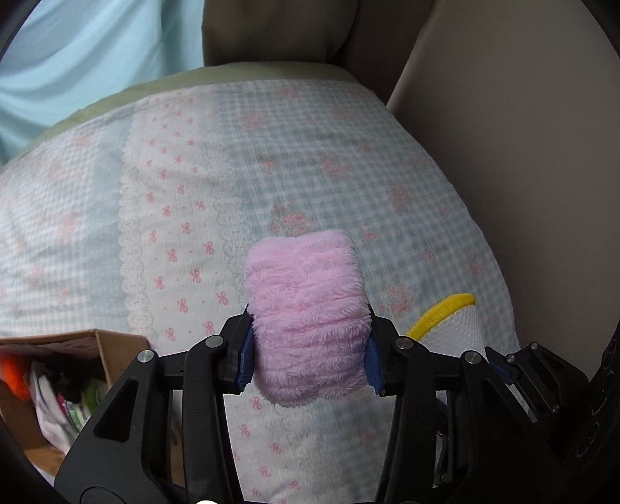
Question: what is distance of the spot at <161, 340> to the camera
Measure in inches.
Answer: It's 8.2 in away.

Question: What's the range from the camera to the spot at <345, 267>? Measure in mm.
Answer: About 98 mm from the camera.

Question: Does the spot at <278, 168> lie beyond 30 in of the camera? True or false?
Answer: false

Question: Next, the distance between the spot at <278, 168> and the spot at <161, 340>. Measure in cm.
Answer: Around 27.1 cm, point to point.

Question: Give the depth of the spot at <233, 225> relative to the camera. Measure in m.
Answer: I'd estimate 0.279 m.

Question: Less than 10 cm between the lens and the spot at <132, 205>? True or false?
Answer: false

